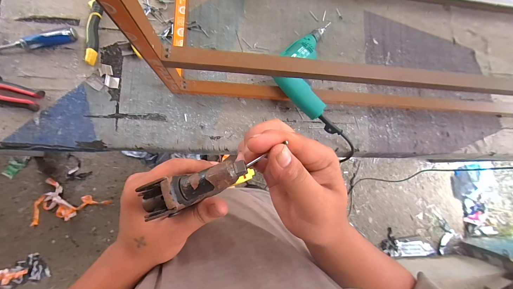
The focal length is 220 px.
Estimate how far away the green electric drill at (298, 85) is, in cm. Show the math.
Endpoints: (317, 28), (313, 119)
True span ≈ 21.1 cm
Span in the image = √((317 - 313)² + (119 - 28)²) = 91 px
Distance = focal length × true span / span in the image = 220 × 21.1 / 91 = 51.0 cm
